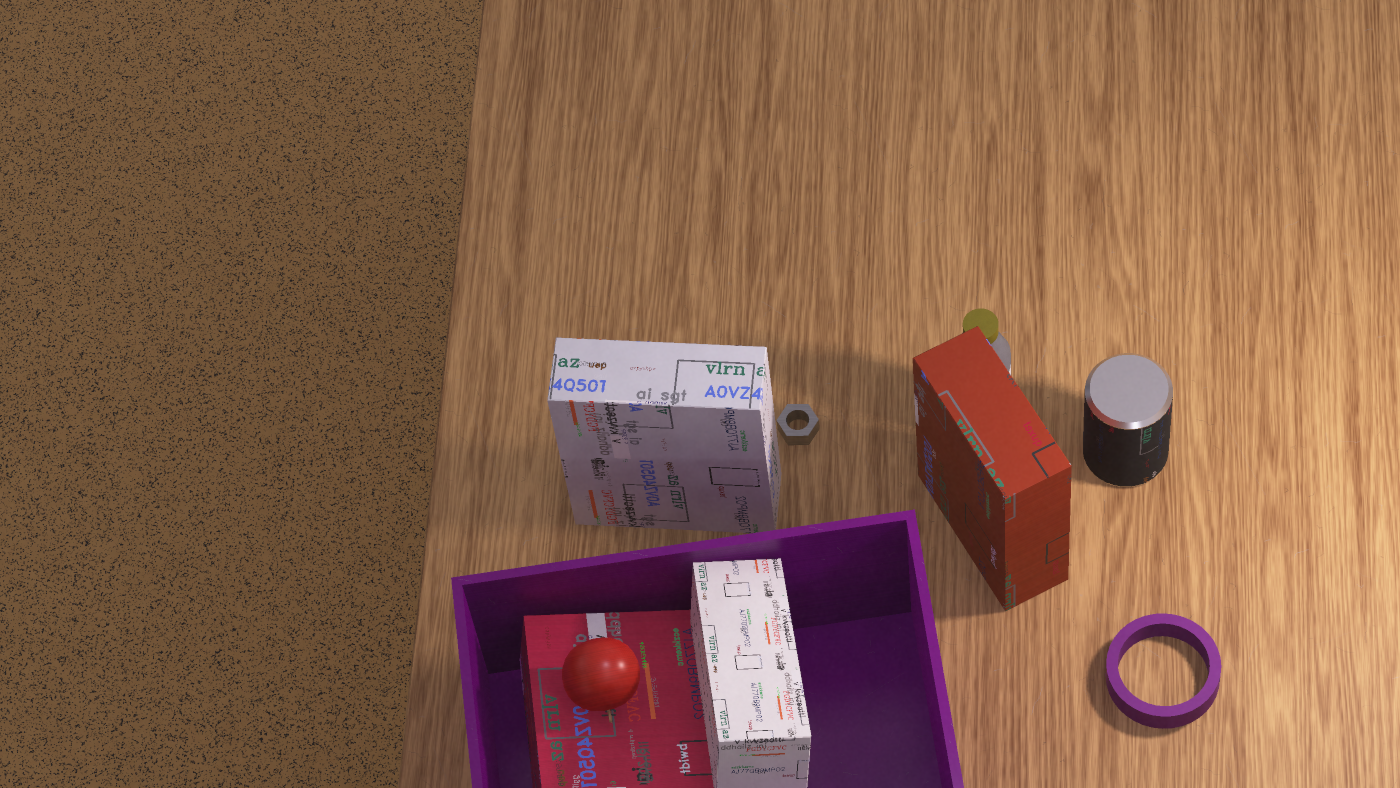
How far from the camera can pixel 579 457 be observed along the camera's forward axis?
297.4 centimetres

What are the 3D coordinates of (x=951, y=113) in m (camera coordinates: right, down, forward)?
(0.232, -0.259, 3.267)

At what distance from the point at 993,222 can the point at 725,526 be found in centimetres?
39.2

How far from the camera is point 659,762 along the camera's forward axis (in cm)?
282.8

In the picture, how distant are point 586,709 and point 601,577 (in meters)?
0.116

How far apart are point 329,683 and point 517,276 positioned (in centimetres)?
99.5

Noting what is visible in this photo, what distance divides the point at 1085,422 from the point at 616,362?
16.31 inches

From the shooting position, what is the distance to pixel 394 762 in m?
4.012

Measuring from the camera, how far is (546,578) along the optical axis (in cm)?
287.7

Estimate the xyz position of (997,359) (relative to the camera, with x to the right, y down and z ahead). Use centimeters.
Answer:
(24.3, -2.8, 289.8)

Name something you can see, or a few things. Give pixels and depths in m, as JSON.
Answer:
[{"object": "nut", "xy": [793, 415], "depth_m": 3.110}, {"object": "can", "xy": [1127, 419], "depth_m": 2.966}]

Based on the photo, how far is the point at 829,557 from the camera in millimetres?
2907

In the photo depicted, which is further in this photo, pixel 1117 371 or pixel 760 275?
pixel 760 275

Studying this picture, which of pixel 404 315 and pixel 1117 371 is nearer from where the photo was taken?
pixel 1117 371

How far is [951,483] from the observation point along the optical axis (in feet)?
9.771

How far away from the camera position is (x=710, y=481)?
2.988m

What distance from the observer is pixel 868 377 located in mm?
3133

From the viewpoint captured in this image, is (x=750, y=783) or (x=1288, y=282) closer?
(x=750, y=783)
